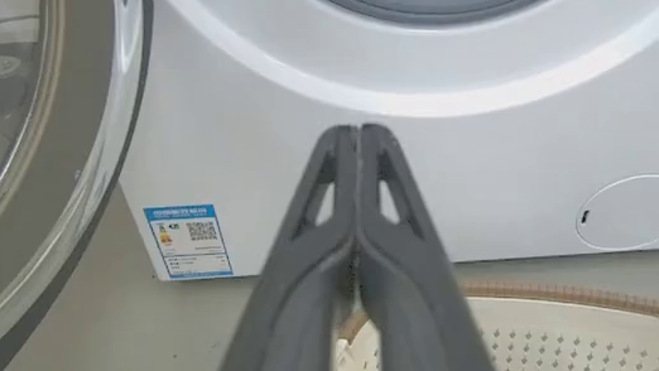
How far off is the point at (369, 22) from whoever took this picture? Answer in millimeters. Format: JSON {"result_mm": 488}
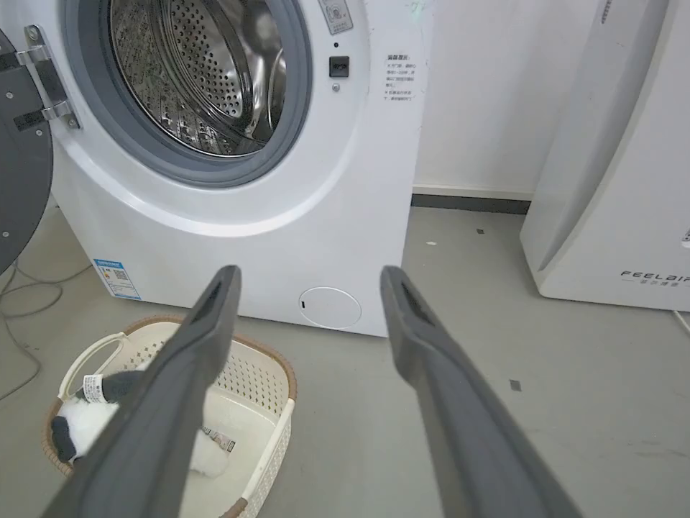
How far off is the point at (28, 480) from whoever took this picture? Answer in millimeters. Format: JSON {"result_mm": 474}
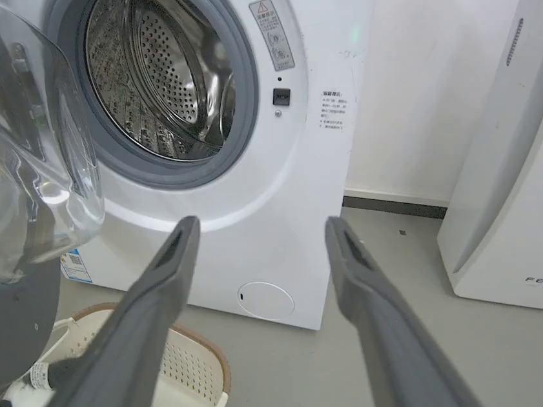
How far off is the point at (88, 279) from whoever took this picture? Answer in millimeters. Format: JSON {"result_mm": 713}
